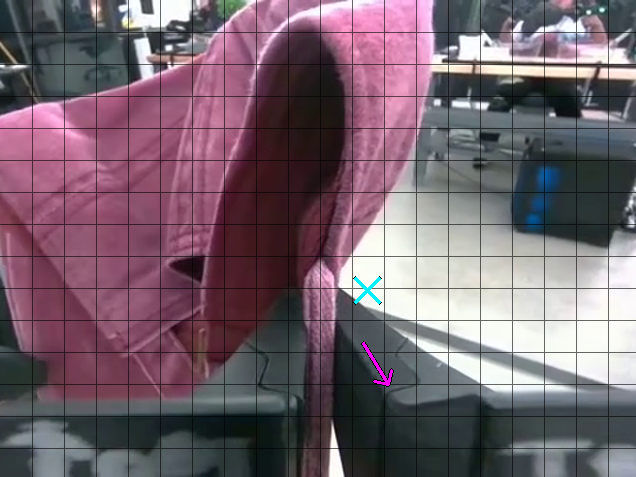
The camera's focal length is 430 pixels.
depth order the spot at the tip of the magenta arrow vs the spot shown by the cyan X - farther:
The spot shown by the cyan X.
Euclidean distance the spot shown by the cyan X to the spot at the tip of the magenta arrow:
208.1 centimeters.
